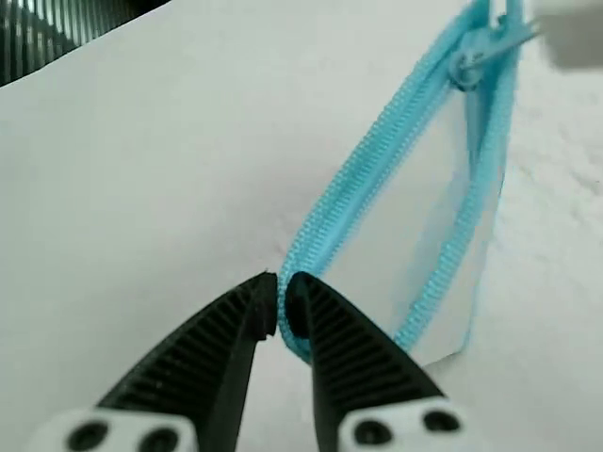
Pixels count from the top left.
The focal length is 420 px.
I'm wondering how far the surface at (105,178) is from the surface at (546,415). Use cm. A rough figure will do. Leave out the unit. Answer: 37
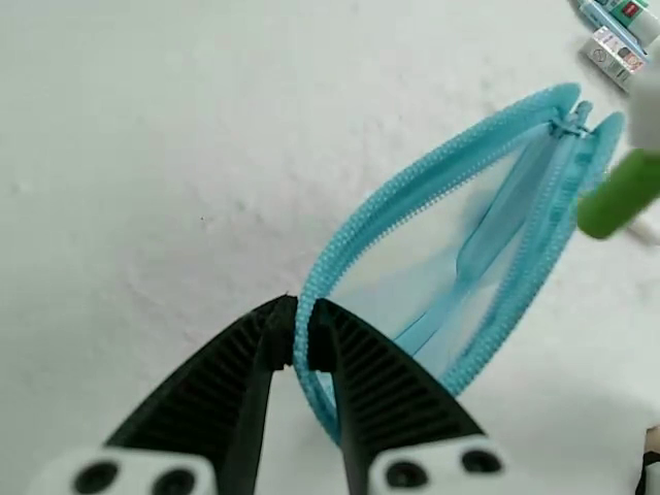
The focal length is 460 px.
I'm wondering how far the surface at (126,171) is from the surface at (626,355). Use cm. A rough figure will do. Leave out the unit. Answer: 35
